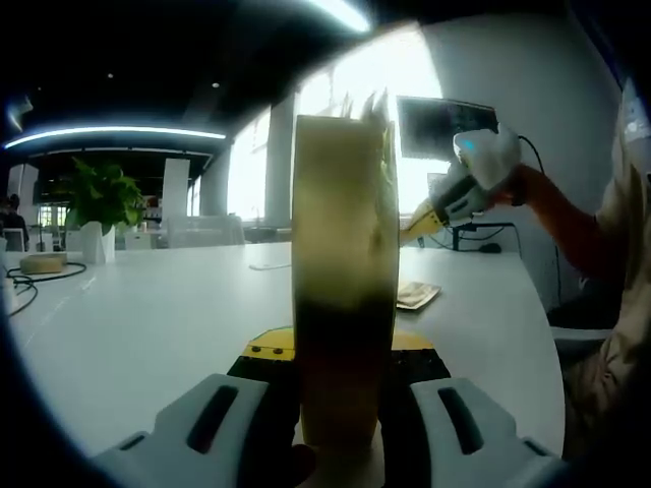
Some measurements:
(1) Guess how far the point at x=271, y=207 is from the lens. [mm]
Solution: 2714 mm
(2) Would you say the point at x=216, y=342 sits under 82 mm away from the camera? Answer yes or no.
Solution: No
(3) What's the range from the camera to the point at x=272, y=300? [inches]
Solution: 12.3 in
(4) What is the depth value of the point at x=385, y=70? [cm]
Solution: 165.6 cm
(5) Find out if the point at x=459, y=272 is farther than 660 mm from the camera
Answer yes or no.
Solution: No
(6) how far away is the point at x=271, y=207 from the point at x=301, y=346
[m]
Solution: 2.787 m
